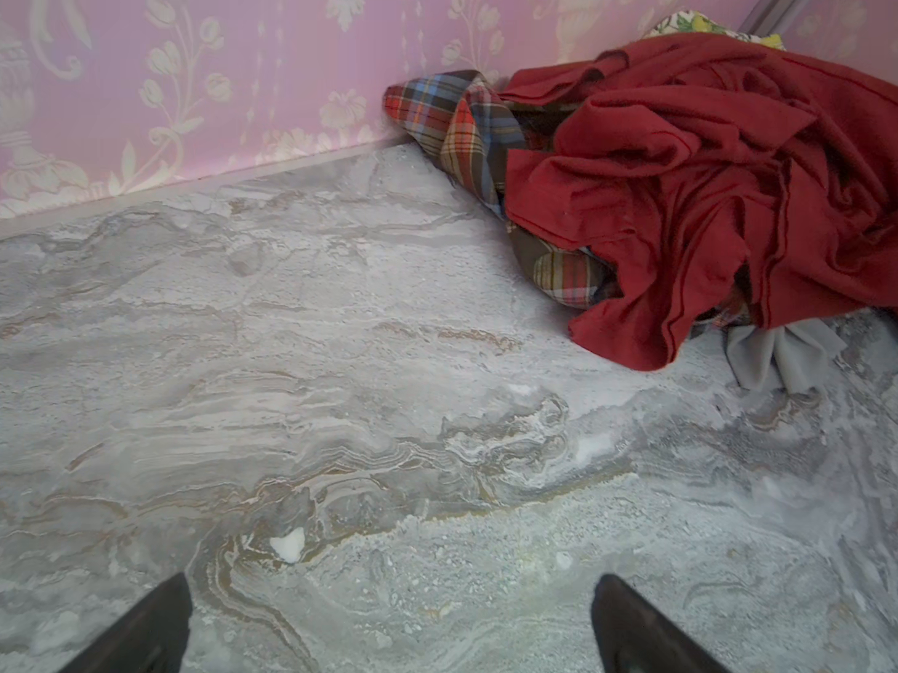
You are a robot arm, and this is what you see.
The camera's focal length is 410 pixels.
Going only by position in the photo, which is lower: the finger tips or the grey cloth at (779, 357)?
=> the finger tips
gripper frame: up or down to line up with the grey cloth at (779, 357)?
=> down
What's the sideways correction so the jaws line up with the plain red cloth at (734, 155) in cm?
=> right: 26.3 centimetres
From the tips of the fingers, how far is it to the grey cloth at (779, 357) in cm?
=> 40.9 centimetres
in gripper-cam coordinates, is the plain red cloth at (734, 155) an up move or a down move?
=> up
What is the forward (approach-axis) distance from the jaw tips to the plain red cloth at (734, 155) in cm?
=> 27.9 centimetres
